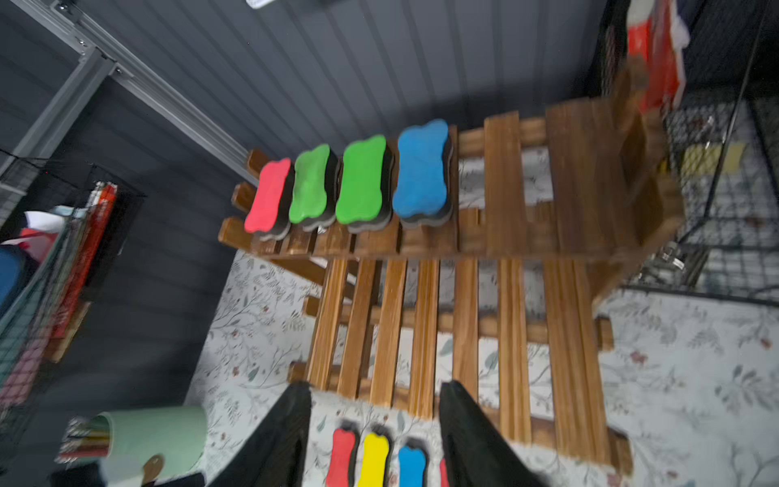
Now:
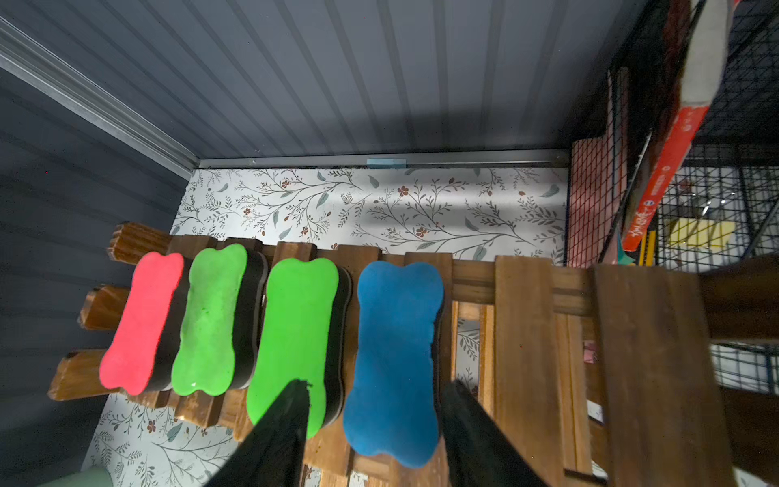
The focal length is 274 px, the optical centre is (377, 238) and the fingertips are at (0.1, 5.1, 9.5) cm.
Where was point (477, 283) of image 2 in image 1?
[474, 141]
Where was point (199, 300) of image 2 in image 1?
[302, 176]
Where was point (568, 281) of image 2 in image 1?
[531, 125]
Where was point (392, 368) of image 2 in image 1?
[419, 170]
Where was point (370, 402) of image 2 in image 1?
[407, 188]
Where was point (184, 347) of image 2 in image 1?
[295, 199]
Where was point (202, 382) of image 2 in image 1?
[308, 210]
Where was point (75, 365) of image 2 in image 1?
[231, 222]
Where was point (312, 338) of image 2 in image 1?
[372, 172]
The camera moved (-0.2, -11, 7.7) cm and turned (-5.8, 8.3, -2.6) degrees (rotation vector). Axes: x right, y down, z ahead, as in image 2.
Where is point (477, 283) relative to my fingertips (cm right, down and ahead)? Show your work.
Same point in image 1: (474, 141)
Lens distortion: small, but non-square pixels can throw off triangulation
Depth ~ 13.8 cm
Right of the camera ~ 5.1 cm
Down from the camera ~ 2.1 cm
Offset = (right, down, depth) - fingertips = (5.1, 2.1, 13.8) - (0.1, 5.1, 9.5) = (5.0, -3.0, 4.3) cm
Would closing now pinch that exact spot? no
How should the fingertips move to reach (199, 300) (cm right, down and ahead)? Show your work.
Same point in image 1: (302, 176)
Lens distortion: small
Without the rotation = (302, 176) rotated by (5.8, -8.3, 2.6) degrees = (258, 137)
Parallax in y = 137 - 300 = -163 px
Pixels from centre = 137 - 238 = -101 px
Depth = (focal length * move down - pixels from centre * move ahead) / parallax = (274 * (-11) - (-101) * 7.7) / (-163) = (-3014 - (-777.7)) / (-163) = -2236.3 / (-163) = 13.7 cm
Right of the camera ~ -8.9 cm
Down from the camera ~ 2.9 cm
Offset = (right, down, depth) - fingertips = (-8.9, 2.9, 13.7) - (0.1, 5.1, 9.5) = (-9.0, -2.2, 4.2) cm
Would closing now pinch that exact spot? no
